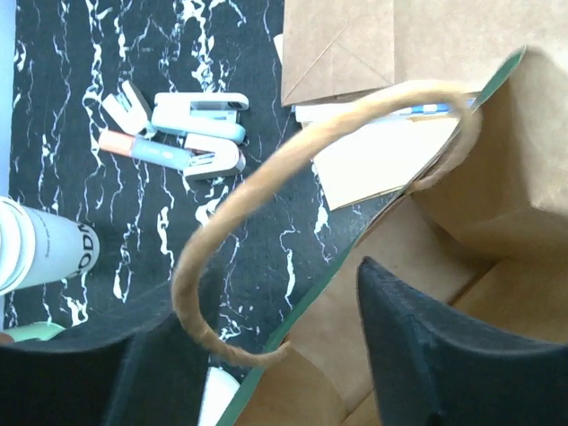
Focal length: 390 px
Of pixel (415,119) and pixel (68,155), which lies nearer to the camera?
=> pixel (415,119)
what is distance between pixel (164,99) and pixel (415,119)
In meters, please.
=> roughly 0.268m
Can you see whether pixel (164,99) or pixel (170,309) is farther from the camera?
=> pixel (164,99)
